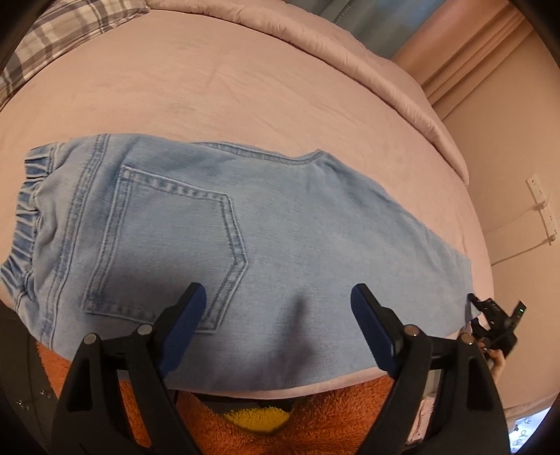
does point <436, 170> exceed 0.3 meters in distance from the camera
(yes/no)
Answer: Yes.
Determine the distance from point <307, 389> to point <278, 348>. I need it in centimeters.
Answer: 4.4
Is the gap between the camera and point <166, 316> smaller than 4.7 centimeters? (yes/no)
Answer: No.
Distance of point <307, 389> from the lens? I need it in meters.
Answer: 0.123
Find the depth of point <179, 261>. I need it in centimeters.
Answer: 11.9
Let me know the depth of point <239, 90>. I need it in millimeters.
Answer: 234
